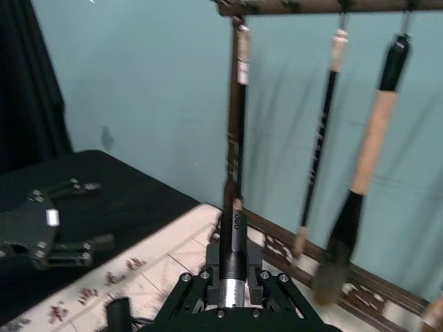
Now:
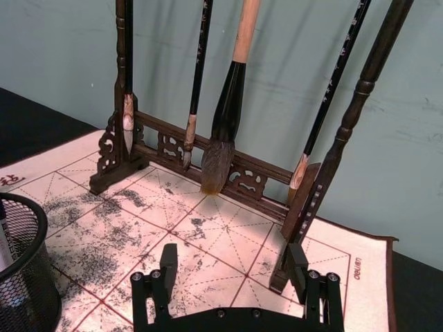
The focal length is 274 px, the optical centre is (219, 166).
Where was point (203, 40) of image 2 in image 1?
[316, 165]
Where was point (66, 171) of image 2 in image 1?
[177, 255]
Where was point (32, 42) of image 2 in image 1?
[147, 128]
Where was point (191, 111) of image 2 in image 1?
[301, 223]
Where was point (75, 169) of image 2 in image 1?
[185, 252]
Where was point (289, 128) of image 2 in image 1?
[408, 224]
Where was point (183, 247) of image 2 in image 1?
out of view
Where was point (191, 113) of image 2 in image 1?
[301, 225]
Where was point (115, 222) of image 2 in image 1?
hidden
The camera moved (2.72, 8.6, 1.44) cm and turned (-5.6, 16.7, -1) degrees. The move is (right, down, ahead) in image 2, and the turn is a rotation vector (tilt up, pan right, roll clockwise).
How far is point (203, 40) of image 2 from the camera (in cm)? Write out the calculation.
In image 1: (316, 165)
Lens distortion: small
With the camera's turn undone = (316, 165) rotated by (5.6, -16.7, 1) degrees = (233, 140)
Disparity in y = 140 − 40 = 100 px
Pixels from centre = 140 − 166 = -26 px
Depth = (focal length × move down − pixels from centre × move ahead) / disparity = (274 × 8.6 − (-26) × 1.44) / 100 = (2356.4 − (-37.44)) / 100 = 2393.84 / 100 = 23.9 cm
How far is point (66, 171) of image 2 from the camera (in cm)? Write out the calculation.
In image 1: (177, 255)
Lens distortion: small
With the camera's turn undone = (177, 255) rotated by (5.6, -16.7, 1) degrees = (90, 231)
Disparity in y = 231 − 171 = 60 px
Pixels from centre = 231 − 166 = 65 px
Depth = (focal length × move down − pixels from centre × move ahead) / disparity = (274 × 8.6 − 65 × 1.44) / 60 = (2356.4 − 93.6) / 60 = 2262.8 / 60 = 37.7 cm
